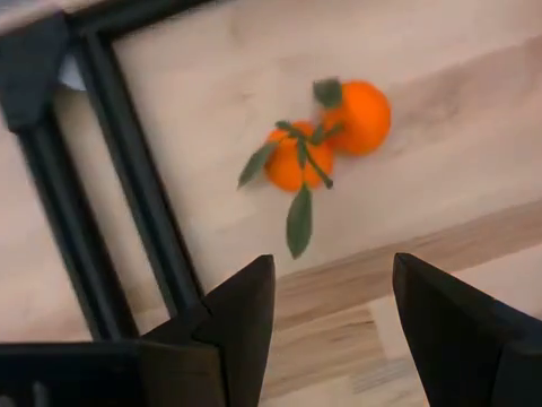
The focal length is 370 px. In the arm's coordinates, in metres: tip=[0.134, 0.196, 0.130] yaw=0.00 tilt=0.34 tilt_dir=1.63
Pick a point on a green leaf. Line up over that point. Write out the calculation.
Green leaf: at (258, 159)
Going straight down, the gripper lands at: (320, 232)
Offset right in the picture ~ -0.039 m
Offset up in the picture ~ 0.048 m
Picture right, in the arm's axes = (cos(yaw), sin(yaw)) = (cos(0.00), sin(0.00)) = (1.000, 0.000)
Picture up, in the arm's axes = (-sin(yaw), cos(yaw)) = (0.000, 1.000)
Move = offset right * picture right + offset up * picture up = -0.039 * (1.000, 0.000) + 0.048 * (0.000, 1.000) = (-0.039, 0.048) m
New position = tip + move = (0.134, 0.196) + (-0.039, 0.048) = (0.095, 0.244) m
Distance to move = sqrt((-0.039)**2 + 0.048**2) = 0.062 m
Lined up before moving (within 0.02 m)? 0.062 >= 0.02, so no
